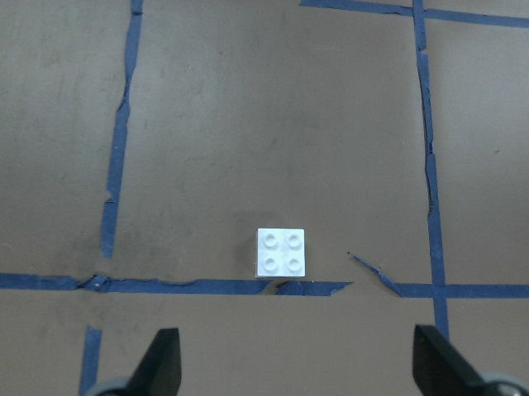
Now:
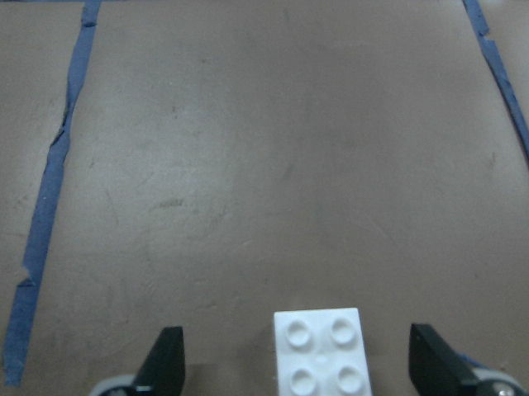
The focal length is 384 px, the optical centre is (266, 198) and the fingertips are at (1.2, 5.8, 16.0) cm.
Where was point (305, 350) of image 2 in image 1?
[273, 249]
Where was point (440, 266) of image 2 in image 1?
[357, 208]
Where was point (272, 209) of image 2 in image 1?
[261, 166]
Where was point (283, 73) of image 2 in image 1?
[276, 68]
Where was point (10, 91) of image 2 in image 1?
[85, 66]
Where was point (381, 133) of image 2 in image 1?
[337, 120]
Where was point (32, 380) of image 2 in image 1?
[119, 256]
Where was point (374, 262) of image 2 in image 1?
[318, 203]
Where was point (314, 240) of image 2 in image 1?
[285, 188]
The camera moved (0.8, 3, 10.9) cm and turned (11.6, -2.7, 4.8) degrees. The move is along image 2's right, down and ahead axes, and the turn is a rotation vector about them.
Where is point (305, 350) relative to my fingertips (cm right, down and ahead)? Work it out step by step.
Match in image 1: (273, 249)
Lens distortion: small
Corrected for the turn = (273, 249) rotated by (-11.6, 2.7, -4.8) degrees = (300, 330)
Disparity in y = 330 − 350 = -20 px
Pixels from centre = 330 − 198 = 132 px
Depth = (focal length × move down − pixels from centre × move ahead) / disparity = (384 × 3 − 132 × 10.9) / (-20) = (1152 − 1438.8) / (-20) = -286.8 / (-20) = 14.3 cm
Right of the camera = (x − centre x) × depth / focal length = (305 − 266) × 14.3 / 384 = 1.5 cm
Down from the camera = (y − centre y) × depth / focal length = (350 − 198) × 14.3 / 384 = 5.7 cm
Offset = (right, down, depth) − fingertips = (1.5, 5.7, 14.3) − (1.2, 5.8, 16.0) = (0.3, -0.1, -1.7) cm
Would closing now pinch that exact spot? yes
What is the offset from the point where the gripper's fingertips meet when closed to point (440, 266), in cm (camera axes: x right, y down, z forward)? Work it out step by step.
Match in image 1: (357, 208)
Lens distortion: small
Corrected for the turn = (357, 208) rotated by (-11.6, 2.7, -4.8) degrees = (383, 279)
Disparity in x = 383 − 440 = -57 px
Pixels from centre = 383 − 266 = 117 px
Depth = (focal length × move right − pixels from centre × move ahead) / disparity = (384 × 0.8 − 117 × 10.9) / (-57) = (307.2 − 1275.3) / (-57) = -968.1 / (-57) = 17.0 cm
Right of the camera = (x − centre x) × depth / focal length = (440 − 266) × 17.0 / 384 = 7.7 cm
Down from the camera = (y − centre y) × depth / focal length = (266 − 198) × 17.0 / 384 = 3.0 cm
Offset = (right, down, depth) − fingertips = (7.7, 3.0, 17.0) − (1.2, 5.8, 16.0) = (6.5, -2.8, 1.0) cm
Would closing now pinch that exact spot? no
